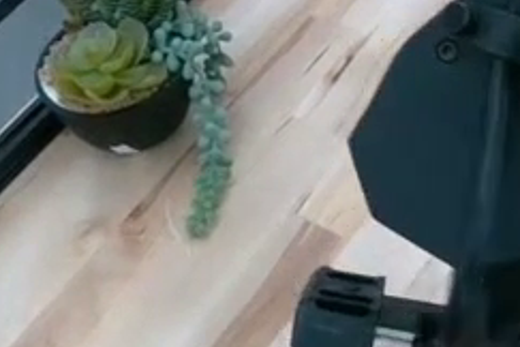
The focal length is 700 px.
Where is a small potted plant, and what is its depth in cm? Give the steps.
Pixel: (138, 63)
Edge pixels: (61, 118), (228, 36)
Size in the image = sqrt((228 - 61)^2 + (118 - 36)^2) = 186 px
Real size ≈ 11.9 cm
Depth = focal length * real size / size in the image = 700 * 11.9 / 186 = 44.8 cm
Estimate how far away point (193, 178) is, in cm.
44.9
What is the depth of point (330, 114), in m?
0.454
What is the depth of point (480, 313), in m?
0.211
